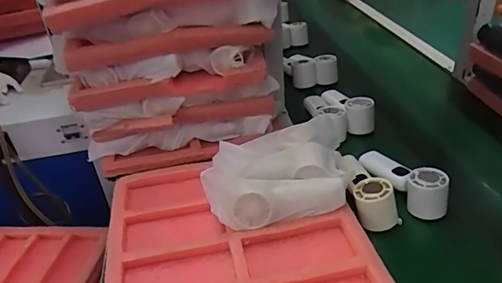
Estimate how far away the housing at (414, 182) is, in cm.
63.0
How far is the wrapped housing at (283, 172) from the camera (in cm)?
60.1
